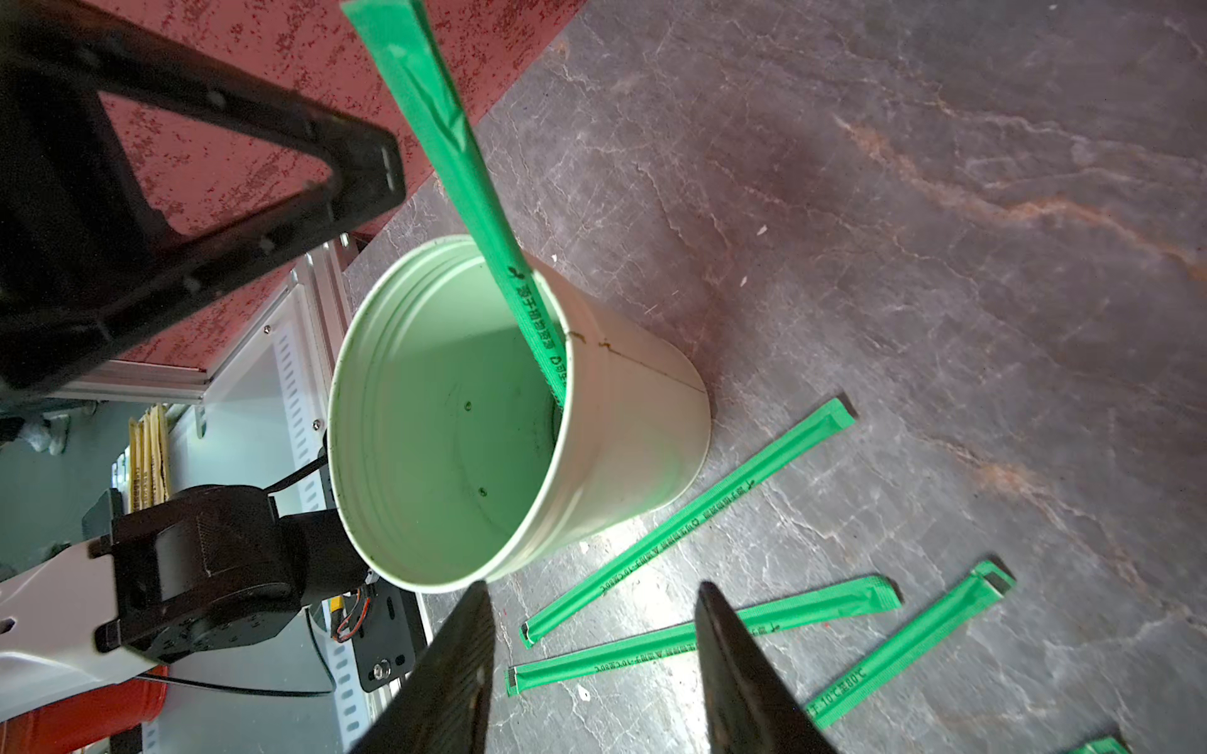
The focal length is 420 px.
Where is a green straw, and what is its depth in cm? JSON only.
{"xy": [827, 420], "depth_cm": 21.4}
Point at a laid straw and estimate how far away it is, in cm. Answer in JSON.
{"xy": [865, 595], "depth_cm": 19.8}
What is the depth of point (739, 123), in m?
0.259
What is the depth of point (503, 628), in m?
0.292
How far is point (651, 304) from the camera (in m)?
0.271
